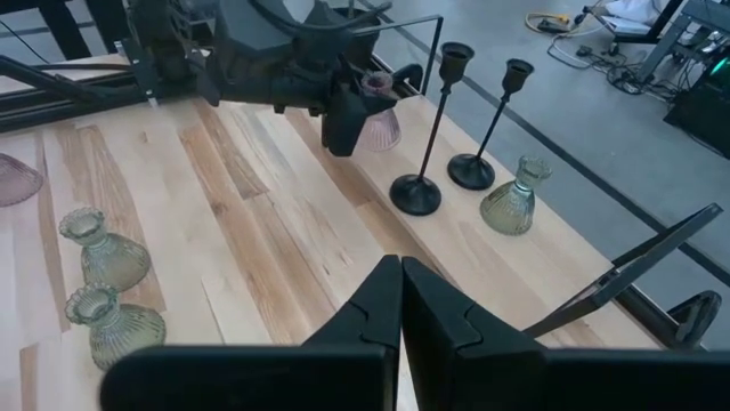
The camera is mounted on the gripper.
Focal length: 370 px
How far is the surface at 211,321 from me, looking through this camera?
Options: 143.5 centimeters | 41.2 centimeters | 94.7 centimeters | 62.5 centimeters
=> 41.2 centimeters
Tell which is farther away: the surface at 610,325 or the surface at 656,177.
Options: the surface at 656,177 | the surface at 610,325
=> the surface at 656,177
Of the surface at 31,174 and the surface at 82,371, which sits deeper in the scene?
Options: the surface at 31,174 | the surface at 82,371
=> the surface at 31,174
